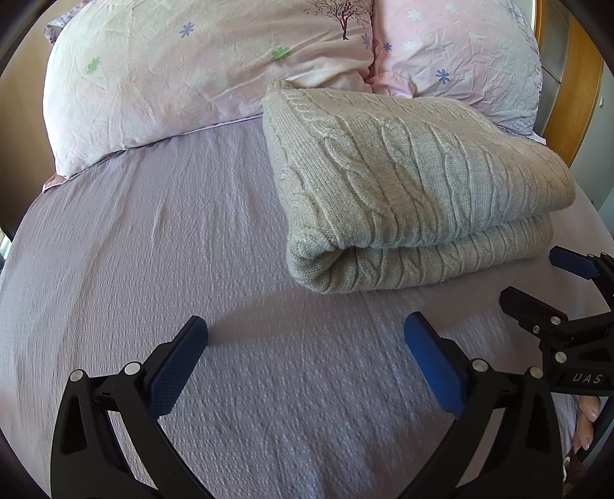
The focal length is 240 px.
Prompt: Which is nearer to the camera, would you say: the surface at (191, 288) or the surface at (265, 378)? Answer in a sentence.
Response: The surface at (265, 378) is closer.

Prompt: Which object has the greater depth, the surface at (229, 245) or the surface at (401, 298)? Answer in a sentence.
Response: It would be the surface at (229, 245).

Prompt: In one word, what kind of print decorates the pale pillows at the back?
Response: Floral

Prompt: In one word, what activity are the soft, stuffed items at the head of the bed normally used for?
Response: Sleeping

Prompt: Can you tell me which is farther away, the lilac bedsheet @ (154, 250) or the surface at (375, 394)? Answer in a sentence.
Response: The lilac bedsheet @ (154, 250) is the more distant one.

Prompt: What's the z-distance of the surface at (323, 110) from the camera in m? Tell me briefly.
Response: 0.112 meters from the camera.

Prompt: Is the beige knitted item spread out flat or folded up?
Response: The beige knitted item is folded up.

